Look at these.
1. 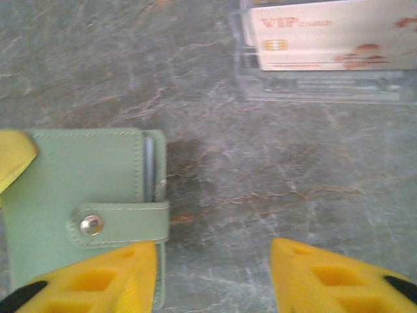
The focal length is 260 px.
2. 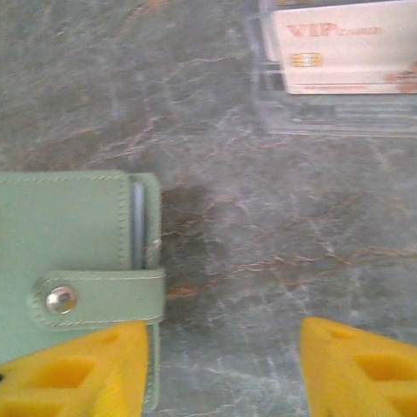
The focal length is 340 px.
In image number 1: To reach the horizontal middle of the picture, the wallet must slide right.
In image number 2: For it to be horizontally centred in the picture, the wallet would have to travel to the right.
